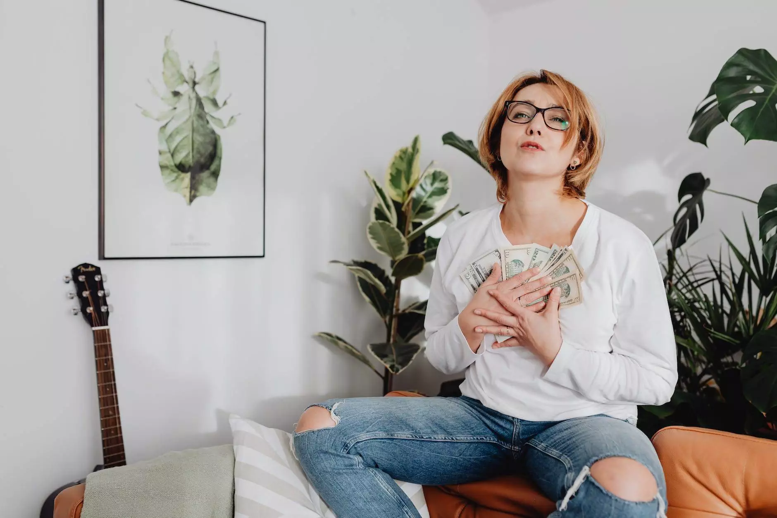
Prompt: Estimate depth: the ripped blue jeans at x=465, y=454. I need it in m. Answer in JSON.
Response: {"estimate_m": 1.55}

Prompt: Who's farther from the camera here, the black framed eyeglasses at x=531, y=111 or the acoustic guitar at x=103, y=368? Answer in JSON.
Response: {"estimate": "acoustic guitar"}

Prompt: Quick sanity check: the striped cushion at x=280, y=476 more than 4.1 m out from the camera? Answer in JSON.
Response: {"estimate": false}

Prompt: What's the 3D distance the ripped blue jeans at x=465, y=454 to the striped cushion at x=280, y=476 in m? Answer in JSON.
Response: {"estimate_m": 0.40}

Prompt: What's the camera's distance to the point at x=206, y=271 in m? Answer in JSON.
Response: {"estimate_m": 2.11}

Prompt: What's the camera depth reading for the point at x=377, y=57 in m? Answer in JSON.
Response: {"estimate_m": 2.49}

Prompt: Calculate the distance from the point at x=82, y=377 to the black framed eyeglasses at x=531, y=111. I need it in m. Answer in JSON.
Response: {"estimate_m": 1.23}

